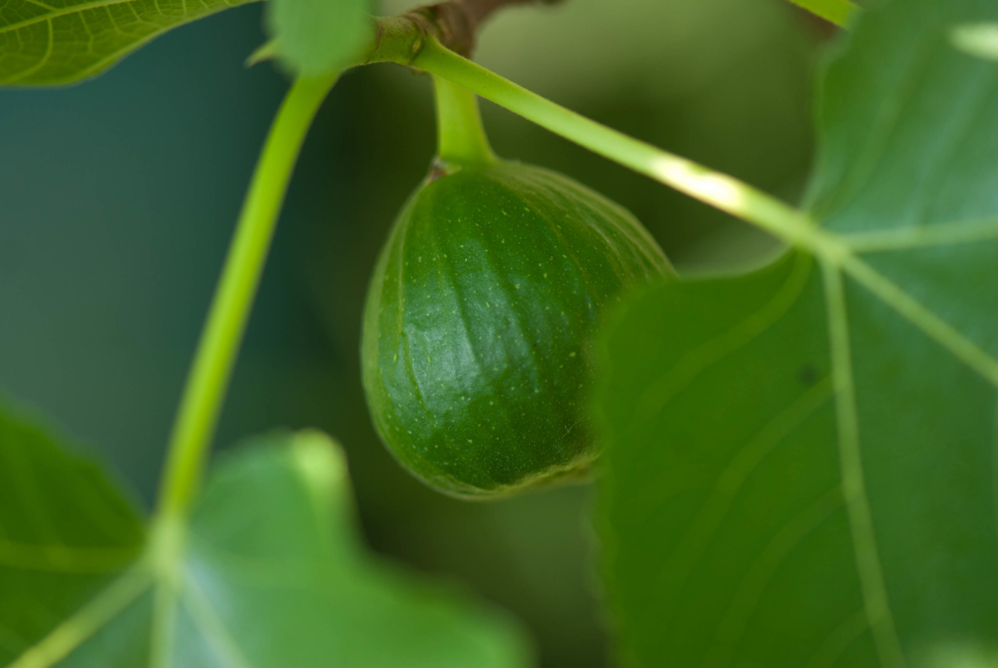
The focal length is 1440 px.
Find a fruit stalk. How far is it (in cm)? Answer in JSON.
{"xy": [460, 127], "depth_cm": 19.1}
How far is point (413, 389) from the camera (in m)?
0.174
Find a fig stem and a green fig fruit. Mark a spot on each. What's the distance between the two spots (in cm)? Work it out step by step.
Fig stem: at (236, 300), depth ≈ 15.4 cm
Green fig fruit: at (496, 326), depth ≈ 16.8 cm
Offset across the image ≈ 2.8 cm
Depth offset = 16.8 - 15.4 = 1.4 cm
Distance = √(offset across the image² + depth offset²) = √(2.8² + 1.4²) = 3.1 cm
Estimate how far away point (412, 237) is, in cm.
17.7
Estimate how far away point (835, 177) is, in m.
0.139
